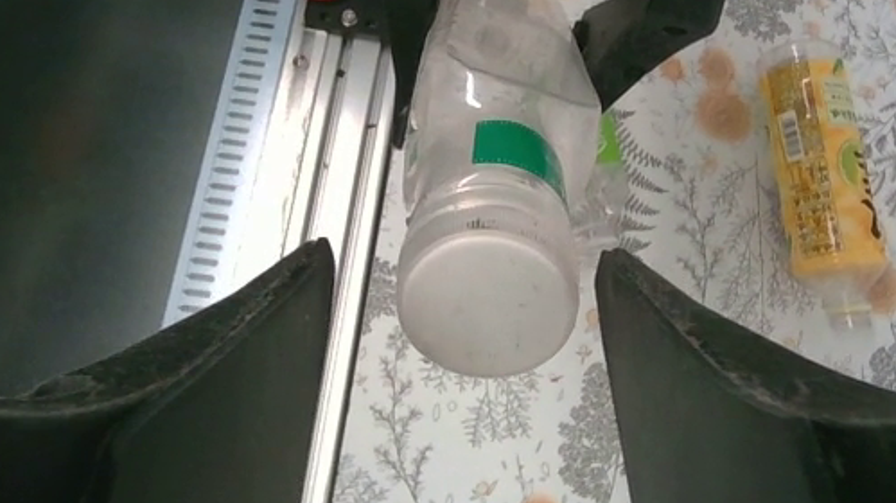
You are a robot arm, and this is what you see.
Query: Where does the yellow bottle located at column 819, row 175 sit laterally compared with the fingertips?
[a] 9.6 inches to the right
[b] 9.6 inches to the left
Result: [a]
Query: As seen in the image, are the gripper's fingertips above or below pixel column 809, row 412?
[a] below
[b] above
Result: [b]
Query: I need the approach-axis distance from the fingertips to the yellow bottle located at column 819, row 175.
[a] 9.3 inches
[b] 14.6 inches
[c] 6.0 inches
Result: [a]
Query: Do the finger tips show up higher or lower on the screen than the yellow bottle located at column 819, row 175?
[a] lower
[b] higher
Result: [a]
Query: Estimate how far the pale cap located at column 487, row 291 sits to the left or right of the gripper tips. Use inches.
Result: 0.2 inches to the right
